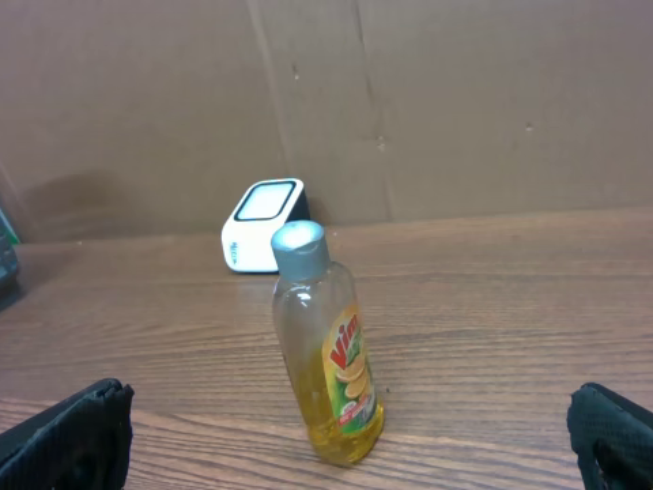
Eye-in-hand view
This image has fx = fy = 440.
> Is the bottle right of the gripper or left of it?
Left
> What is the depth gap between the gripper fingertips and the bottle, along the approach direction only?
Around 14.0 cm
